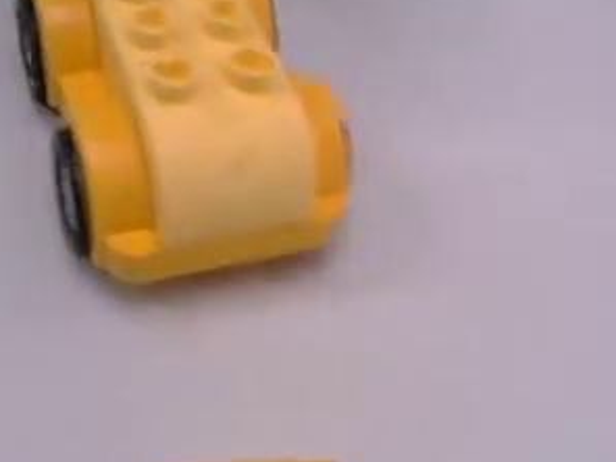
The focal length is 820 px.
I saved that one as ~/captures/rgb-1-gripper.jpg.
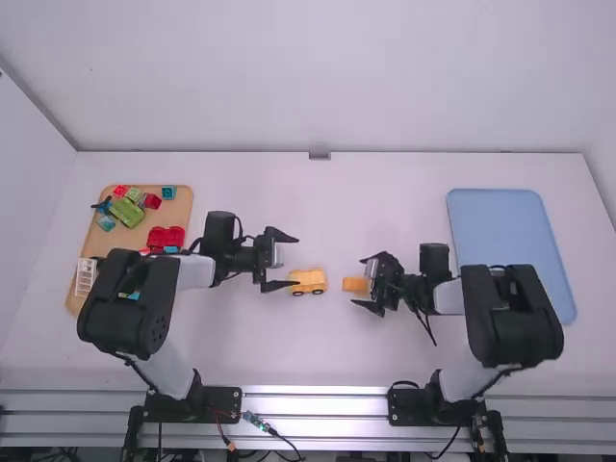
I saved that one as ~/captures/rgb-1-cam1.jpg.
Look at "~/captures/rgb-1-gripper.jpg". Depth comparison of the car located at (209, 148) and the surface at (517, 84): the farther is the surface at (517, 84).
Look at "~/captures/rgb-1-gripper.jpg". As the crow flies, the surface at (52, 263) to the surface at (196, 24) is 6.3 cm.
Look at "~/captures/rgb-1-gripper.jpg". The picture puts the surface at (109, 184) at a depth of 16.2 cm.
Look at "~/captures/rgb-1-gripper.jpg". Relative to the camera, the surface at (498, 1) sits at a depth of 28.4 cm.
